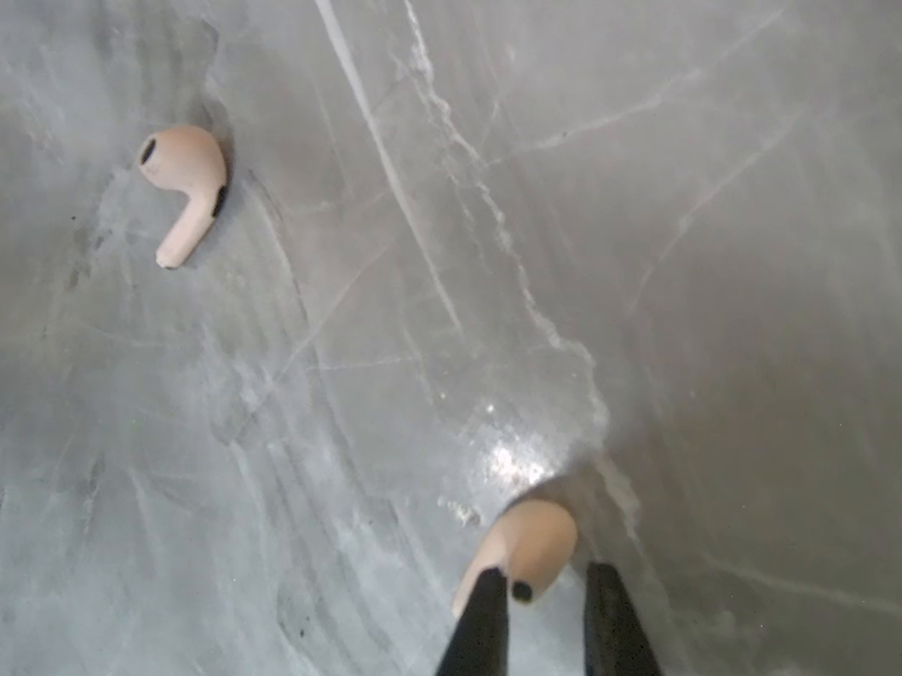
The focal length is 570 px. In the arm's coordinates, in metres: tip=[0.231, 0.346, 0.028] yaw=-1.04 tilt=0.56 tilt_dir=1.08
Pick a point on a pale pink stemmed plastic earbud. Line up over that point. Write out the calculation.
Pale pink stemmed plastic earbud: at (182, 161)
Spot straight below the gripper: (549, 582)
Offset right in the image ≈ -0.084 m
Offset up in the image ≈ 0.074 m
Image right, in the arm's axes = (cos(yaw), sin(yaw)) = (cos(-1.04), sin(-1.04)) = (0.506, -0.862)
Image up, in the arm's axes = (-sin(yaw), cos(yaw)) = (0.862, 0.506)
Move = offset right · image right + offset up · image up = -0.084 · (0.506, -0.862) + 0.074 · (0.862, 0.506) = (0.021, 0.110) m
Target = tip + move = (0.231, 0.346) + (0.021, 0.110) = (0.252, 0.456) m
Length of the move = √(0.021² + 0.110²) = 0.112 m
Lined up before the move (within 0.02 m)? 0.112 ≥ 0.02, so no
